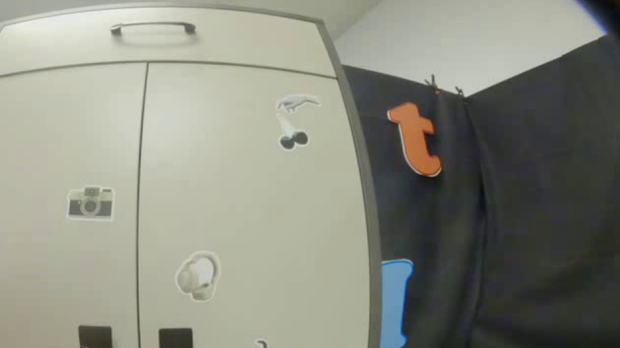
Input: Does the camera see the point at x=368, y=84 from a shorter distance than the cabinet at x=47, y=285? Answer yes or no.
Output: no
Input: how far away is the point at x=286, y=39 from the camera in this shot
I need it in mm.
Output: 469
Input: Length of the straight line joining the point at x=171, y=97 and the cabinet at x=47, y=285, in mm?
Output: 277
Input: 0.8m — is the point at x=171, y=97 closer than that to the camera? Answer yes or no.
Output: yes
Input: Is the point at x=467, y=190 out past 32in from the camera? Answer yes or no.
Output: yes
